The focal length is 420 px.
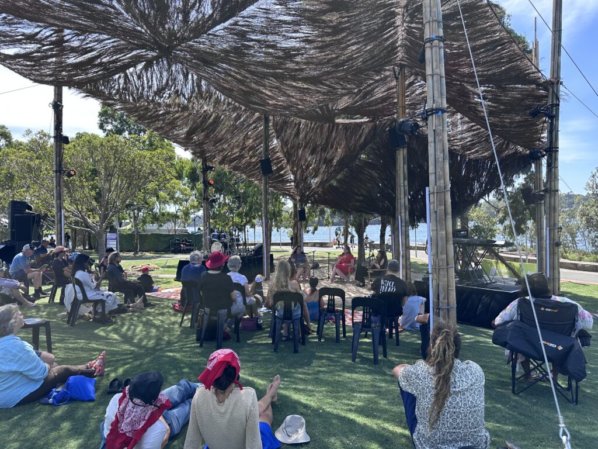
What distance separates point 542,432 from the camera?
3.29 m

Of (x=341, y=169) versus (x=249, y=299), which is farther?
(x=341, y=169)

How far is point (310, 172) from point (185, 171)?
11598 millimetres

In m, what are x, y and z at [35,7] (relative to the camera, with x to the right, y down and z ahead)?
(-3.13, -2.57, 5.00)

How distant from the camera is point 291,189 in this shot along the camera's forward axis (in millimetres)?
16219

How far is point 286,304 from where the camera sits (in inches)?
213

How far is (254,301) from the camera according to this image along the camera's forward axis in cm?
645

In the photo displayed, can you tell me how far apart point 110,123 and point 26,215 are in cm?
2402

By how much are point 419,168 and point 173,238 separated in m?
22.9

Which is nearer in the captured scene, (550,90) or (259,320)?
(259,320)

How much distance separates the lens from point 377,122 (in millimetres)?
11062

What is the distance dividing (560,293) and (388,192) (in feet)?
18.0

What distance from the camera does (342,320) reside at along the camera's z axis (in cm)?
625

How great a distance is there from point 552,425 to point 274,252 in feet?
86.6

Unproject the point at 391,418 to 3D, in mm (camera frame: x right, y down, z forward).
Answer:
(767, 1608, 3480)

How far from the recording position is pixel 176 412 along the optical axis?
10.5ft

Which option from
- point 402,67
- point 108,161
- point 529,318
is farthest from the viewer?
point 108,161

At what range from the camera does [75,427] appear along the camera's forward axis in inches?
128

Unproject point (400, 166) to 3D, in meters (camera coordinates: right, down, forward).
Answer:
(1.78, -1.01, 7.38)

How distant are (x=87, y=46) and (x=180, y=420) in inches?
212

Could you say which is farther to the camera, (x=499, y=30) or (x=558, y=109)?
(x=558, y=109)

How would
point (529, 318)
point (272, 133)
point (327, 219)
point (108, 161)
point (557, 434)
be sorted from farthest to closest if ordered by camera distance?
point (327, 219)
point (108, 161)
point (272, 133)
point (529, 318)
point (557, 434)

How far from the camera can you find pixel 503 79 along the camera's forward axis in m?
7.13
